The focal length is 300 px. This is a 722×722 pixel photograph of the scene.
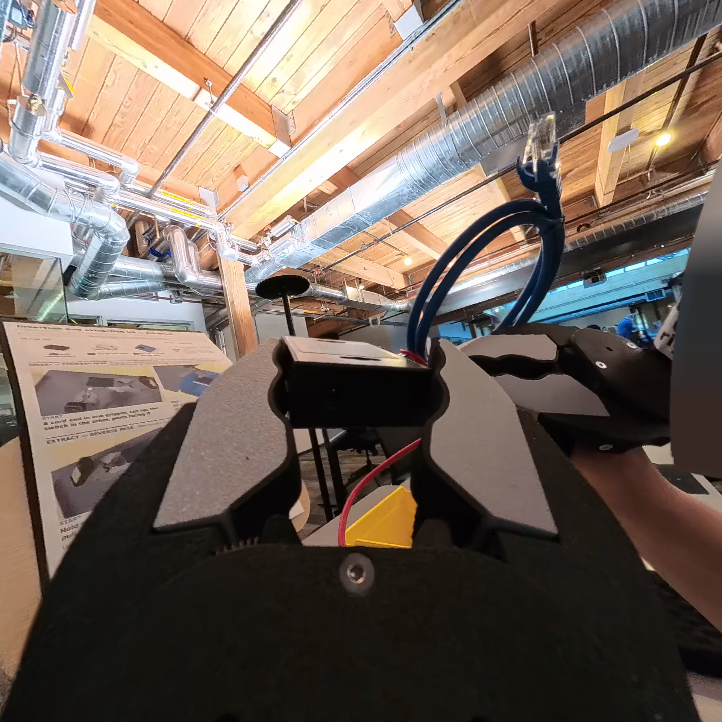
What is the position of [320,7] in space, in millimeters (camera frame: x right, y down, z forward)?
(-258, -2259, 1935)

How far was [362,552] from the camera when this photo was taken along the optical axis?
0.172 ft

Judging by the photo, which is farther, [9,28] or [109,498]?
[9,28]

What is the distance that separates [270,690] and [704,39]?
4.810m

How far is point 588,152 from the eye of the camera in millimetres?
3983

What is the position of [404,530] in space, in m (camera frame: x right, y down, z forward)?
(0.084, 0.330, 0.591)

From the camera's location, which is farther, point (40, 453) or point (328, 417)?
point (40, 453)

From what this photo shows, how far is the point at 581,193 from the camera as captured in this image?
16.140ft

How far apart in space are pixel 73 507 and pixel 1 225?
9.200ft

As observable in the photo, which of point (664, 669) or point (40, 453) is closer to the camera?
point (664, 669)

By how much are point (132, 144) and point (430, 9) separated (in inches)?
98.03

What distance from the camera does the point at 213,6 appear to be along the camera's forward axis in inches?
71.83

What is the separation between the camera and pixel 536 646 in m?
0.042

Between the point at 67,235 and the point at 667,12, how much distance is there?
3.919 metres

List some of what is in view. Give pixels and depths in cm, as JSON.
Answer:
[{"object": "printed instruction board", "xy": [97, 390], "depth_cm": 40.2}, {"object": "black switch", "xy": [355, 390], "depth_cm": 10.6}]

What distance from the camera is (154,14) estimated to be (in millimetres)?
1799

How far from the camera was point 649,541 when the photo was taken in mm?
178

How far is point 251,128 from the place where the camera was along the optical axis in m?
2.313
